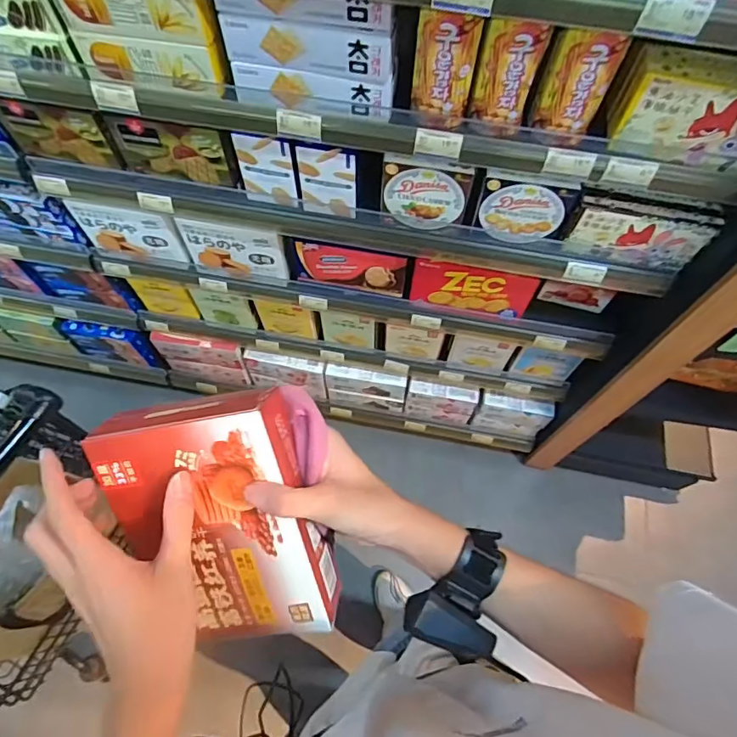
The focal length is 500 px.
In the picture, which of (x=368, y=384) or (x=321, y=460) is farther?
(x=368, y=384)

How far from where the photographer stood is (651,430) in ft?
4.92

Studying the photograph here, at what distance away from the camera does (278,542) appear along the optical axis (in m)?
0.38

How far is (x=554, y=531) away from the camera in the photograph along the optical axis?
1624 mm

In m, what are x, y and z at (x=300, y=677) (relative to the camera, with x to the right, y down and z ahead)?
(-0.165, 0.746, 1.206)

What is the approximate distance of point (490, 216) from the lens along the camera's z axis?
83.1cm

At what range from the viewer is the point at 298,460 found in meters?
0.39

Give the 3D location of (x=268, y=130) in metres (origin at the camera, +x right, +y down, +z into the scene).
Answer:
(-0.151, -0.360, 0.756)

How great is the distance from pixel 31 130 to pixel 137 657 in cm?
91.3

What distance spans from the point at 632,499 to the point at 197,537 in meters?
1.58

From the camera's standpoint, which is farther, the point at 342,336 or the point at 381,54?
the point at 342,336

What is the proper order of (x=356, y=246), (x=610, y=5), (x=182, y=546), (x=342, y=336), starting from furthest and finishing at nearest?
(x=342, y=336)
(x=356, y=246)
(x=610, y=5)
(x=182, y=546)

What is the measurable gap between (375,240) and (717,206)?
0.56 meters

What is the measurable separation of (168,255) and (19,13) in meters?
0.49

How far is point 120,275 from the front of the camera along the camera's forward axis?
1192 millimetres

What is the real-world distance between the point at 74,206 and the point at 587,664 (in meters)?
1.15

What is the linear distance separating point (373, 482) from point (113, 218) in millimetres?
905

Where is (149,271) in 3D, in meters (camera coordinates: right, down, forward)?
(-0.515, -0.229, 1.177)

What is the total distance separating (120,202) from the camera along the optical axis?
0.96 m

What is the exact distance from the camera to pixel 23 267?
127.0cm

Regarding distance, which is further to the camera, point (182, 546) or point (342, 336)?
point (342, 336)

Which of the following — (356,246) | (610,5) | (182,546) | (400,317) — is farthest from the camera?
(400,317)

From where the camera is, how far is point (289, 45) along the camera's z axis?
0.64m
